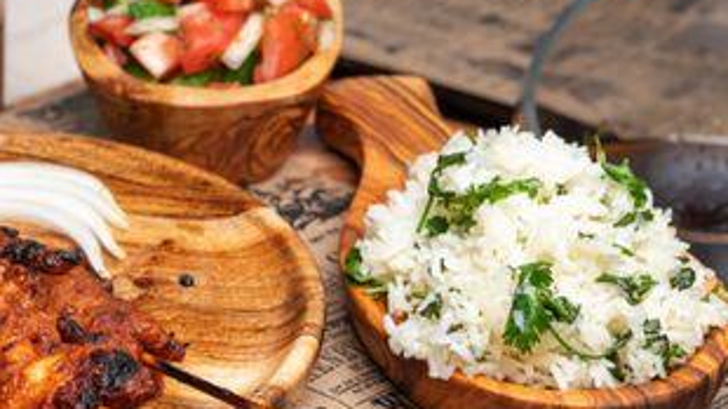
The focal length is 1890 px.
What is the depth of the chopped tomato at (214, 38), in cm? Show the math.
Endpoints: (202, 5), (202, 72)
Physical size ≈ 2.6 cm
Size in the image = 72 - 5 = 67 px
Depth = focal length · physical size / size in the image = 1890 · 2.6 / 67 = 73.3 cm
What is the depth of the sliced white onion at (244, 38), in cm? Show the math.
Endpoints: (263, 15), (226, 68)
Physical size ≈ 2.4 cm
Size in the image = √((263 - 226)² + (68 - 15)²) = 65 px
Depth = focal length · physical size / size in the image = 1890 · 2.4 / 65 = 69.8 cm
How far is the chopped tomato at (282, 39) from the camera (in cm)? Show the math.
Endpoints: (285, 5), (285, 76)
Physical size ≈ 2.7 cm
Size in the image = 76 - 5 = 71 px
Depth = focal length · physical size / size in the image = 1890 · 2.7 / 71 = 71.9 cm
